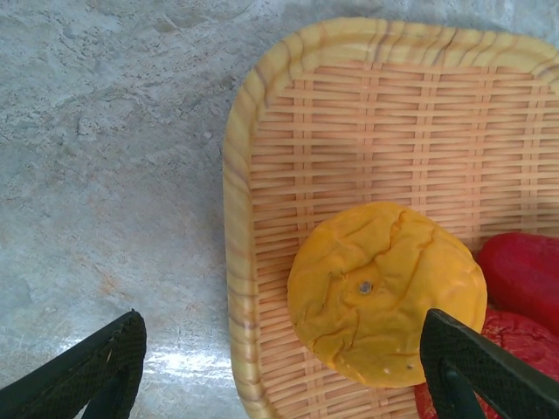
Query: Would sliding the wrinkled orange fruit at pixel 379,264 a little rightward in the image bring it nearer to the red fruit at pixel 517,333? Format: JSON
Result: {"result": "yes"}
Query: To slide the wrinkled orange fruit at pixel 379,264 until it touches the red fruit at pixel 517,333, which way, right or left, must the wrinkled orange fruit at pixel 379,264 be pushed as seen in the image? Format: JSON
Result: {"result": "right"}
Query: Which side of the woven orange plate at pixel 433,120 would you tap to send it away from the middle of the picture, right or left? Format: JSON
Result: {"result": "left"}
